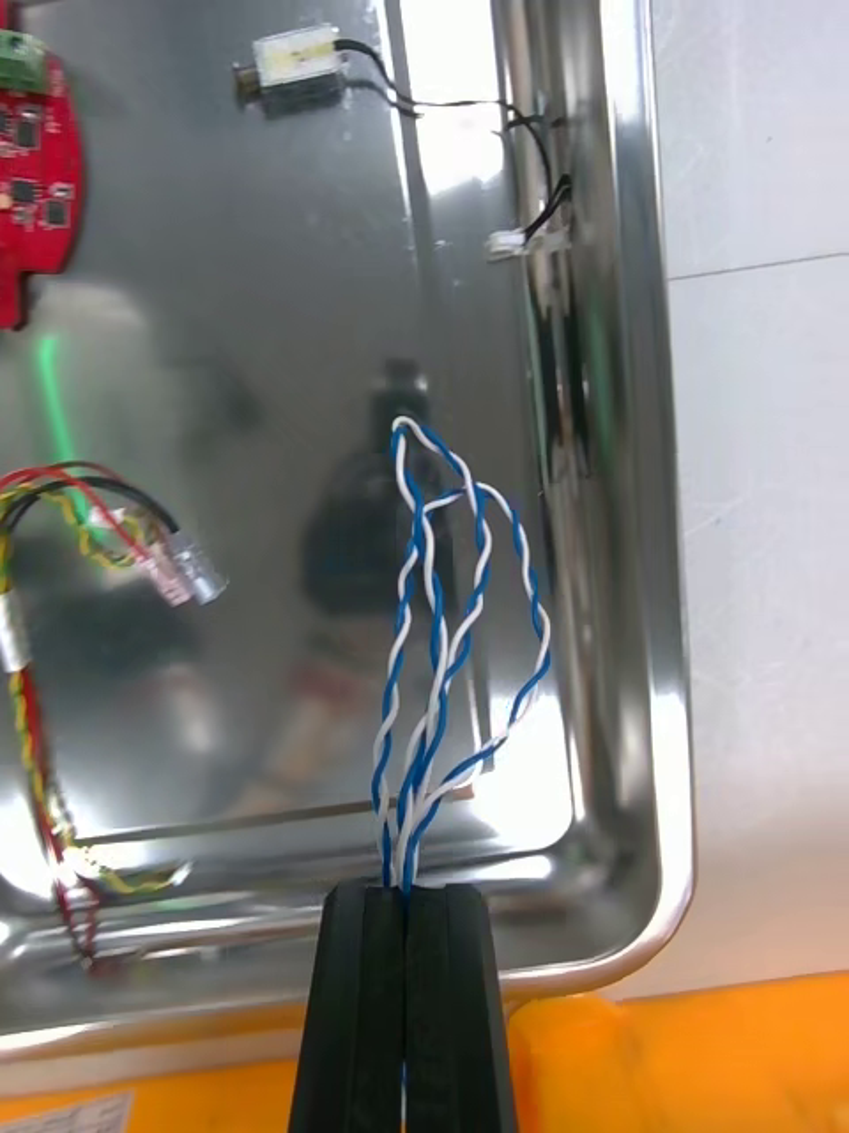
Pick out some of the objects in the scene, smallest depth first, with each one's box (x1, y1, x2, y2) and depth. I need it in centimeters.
- small solenoid with wires: [233, 25, 571, 262], 17.1 cm
- metal tray: [0, 0, 693, 1050], 19.3 cm
- multicolored wire harness: [0, 462, 225, 967], 19.5 cm

